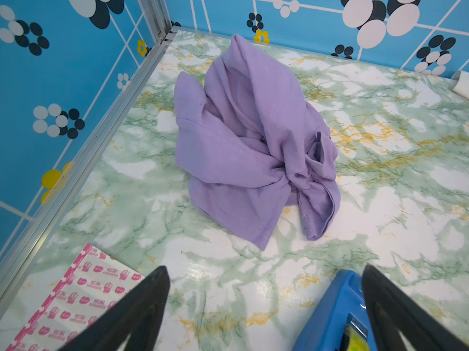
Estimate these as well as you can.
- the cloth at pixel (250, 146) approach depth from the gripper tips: 165 millimetres
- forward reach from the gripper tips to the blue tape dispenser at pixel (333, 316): 48 millimetres
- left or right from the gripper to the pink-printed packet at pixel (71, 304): left
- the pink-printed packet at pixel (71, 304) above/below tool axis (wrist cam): down 129 millimetres
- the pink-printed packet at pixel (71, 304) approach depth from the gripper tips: 65 millimetres
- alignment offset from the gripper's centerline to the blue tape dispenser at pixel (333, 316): right 70 millimetres, down 123 millimetres
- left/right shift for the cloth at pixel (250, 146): left 11 millimetres
